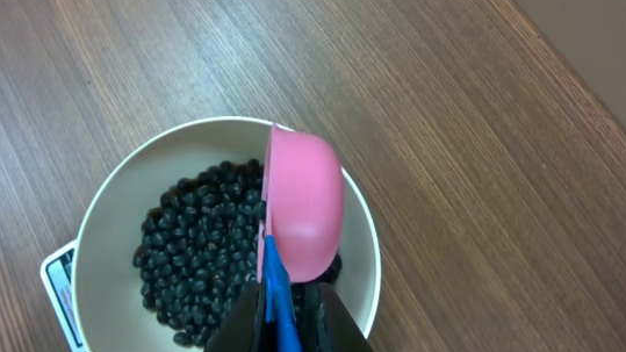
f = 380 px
Query: Estimate the camera's range to pixel (400, 315). (Unit: millimeters) Roughly is fine.
Result: Roughly 297 millimeters from the viewpoint.
Query: Estimate the camera's range to pixel (394, 208). (Unit: millimeters) Roughly is fine.
Result: Roughly 314 millimeters from the viewpoint.
Query: Estimate the camera's range to pixel (510, 122). (Unit: millimeters) Roughly is fine.
Result: Roughly 332 millimeters from the viewpoint.
Query: Estimate the camera's range to pixel (401, 277). (Unit: millimeters) Roughly is fine.
Result: Roughly 303 millimeters from the viewpoint.
Query: Estimate the camera's range to pixel (261, 41). (Unit: millimeters) Roughly is fine.
Result: Roughly 343 millimeters from the viewpoint.
Query: Estimate the camera's range to pixel (504, 145). (Unit: millimeters) Roughly is fine.
Result: Roughly 328 millimeters from the viewpoint.
